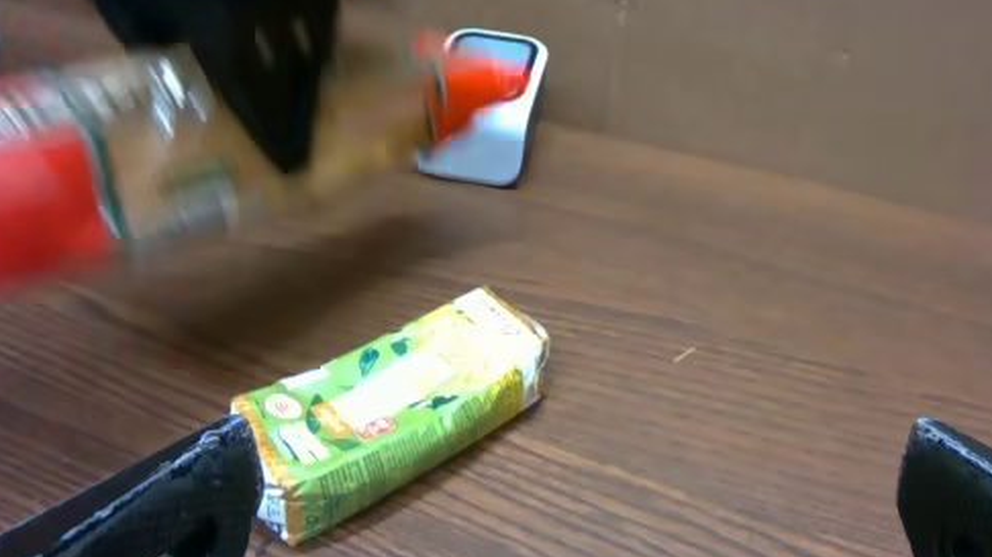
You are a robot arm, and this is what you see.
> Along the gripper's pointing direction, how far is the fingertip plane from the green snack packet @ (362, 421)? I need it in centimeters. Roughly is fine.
Approx. 14 centimeters.
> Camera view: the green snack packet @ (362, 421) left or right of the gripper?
Left.
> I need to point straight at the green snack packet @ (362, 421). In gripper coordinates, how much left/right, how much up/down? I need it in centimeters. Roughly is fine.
9 centimeters to the left, 12 centimeters down.
